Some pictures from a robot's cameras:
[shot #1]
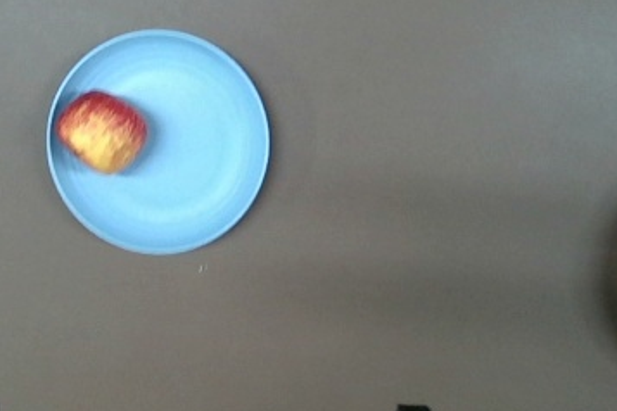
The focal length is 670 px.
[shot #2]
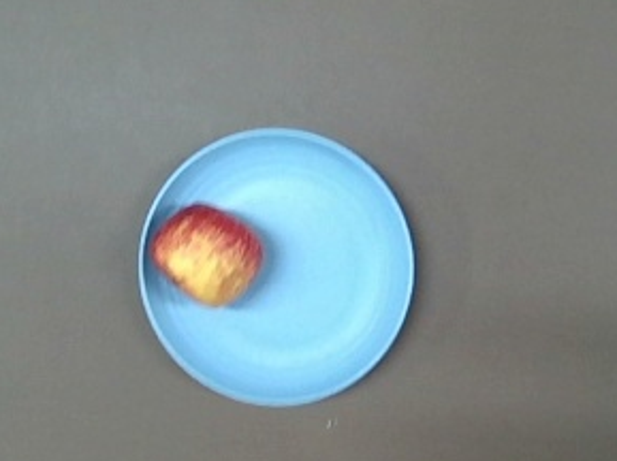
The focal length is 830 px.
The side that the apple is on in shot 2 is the left.
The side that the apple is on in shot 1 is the left.
